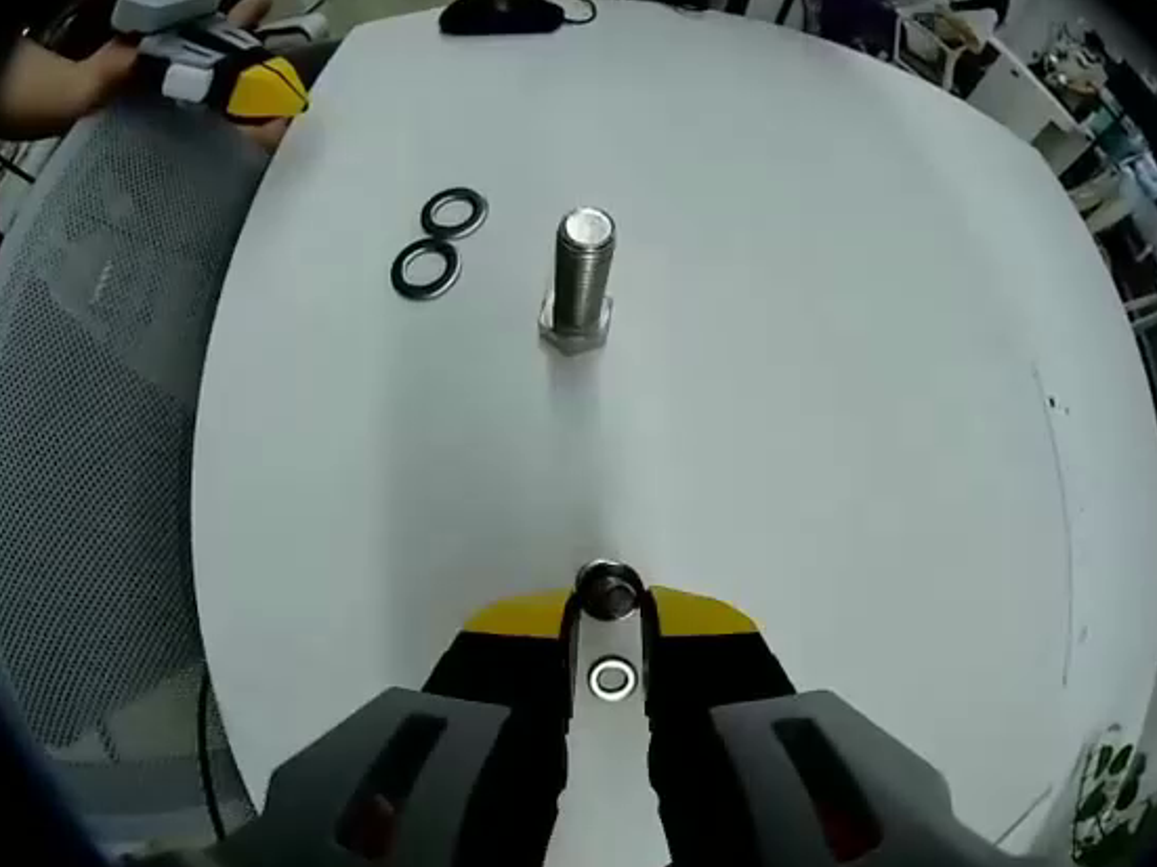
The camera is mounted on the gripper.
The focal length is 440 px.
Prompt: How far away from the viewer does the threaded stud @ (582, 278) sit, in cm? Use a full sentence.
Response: The depth of the threaded stud @ (582, 278) is 14.6 centimeters.

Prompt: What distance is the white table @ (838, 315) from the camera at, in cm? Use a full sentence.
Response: Judging by eye, the white table @ (838, 315) is 21.1 centimeters from the camera.

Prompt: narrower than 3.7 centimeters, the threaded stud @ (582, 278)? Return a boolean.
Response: True

